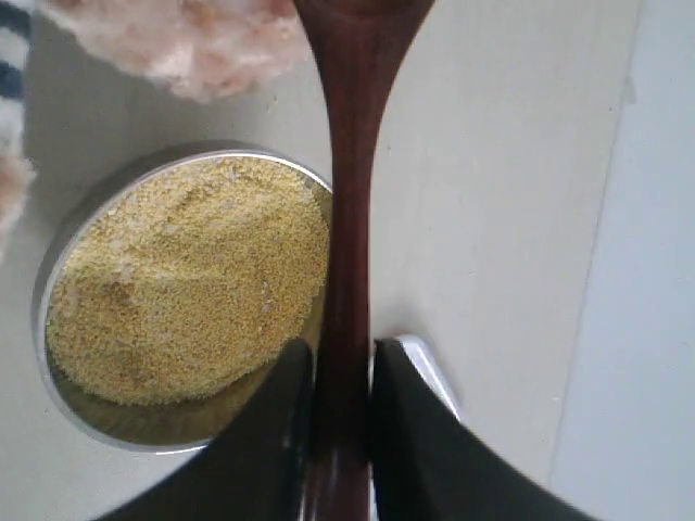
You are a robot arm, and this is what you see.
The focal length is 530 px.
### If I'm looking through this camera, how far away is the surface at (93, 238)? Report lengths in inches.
7.8 inches

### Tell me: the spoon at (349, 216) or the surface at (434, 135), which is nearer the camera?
The spoon at (349, 216)

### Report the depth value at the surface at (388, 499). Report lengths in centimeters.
9.1 centimeters

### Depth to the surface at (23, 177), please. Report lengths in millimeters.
138 millimeters

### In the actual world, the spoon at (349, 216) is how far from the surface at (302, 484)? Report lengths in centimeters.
5.0 centimeters

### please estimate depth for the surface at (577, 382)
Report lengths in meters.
0.603 meters

